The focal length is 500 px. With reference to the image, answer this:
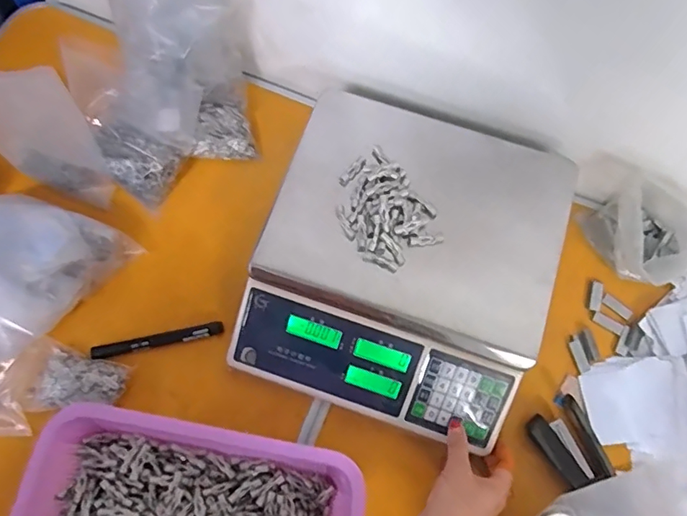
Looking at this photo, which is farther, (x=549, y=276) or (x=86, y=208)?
(x=86, y=208)

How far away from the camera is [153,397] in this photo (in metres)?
0.549

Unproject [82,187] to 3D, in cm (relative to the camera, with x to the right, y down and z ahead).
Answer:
(-31.0, -8.3, 59.9)

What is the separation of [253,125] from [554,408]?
0.484 m

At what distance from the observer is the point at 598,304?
23.13 inches

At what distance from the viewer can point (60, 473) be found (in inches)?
18.62

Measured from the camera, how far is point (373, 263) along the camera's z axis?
49.5 centimetres

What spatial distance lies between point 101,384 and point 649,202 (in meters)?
0.639

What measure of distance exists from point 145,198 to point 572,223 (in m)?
0.515

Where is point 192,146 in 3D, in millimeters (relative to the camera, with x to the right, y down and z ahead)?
(-179, -132, 599)

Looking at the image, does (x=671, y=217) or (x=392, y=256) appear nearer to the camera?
(x=392, y=256)

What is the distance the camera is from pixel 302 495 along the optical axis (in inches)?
19.95

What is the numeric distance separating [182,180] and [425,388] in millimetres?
379

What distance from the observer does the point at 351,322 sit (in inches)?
19.67

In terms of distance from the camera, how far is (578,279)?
23.60 inches

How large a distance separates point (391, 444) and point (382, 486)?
0.044m

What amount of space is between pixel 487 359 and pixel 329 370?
0.520ft

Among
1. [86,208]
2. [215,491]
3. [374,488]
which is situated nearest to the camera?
[215,491]

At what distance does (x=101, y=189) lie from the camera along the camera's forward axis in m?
0.598

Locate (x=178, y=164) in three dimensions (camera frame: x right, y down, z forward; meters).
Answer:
(-0.198, -0.112, 0.606)

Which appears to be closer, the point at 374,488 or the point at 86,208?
the point at 374,488

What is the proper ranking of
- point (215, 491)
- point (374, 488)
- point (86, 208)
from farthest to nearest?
point (86, 208) > point (374, 488) > point (215, 491)

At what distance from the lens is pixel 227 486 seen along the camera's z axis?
1.611 ft
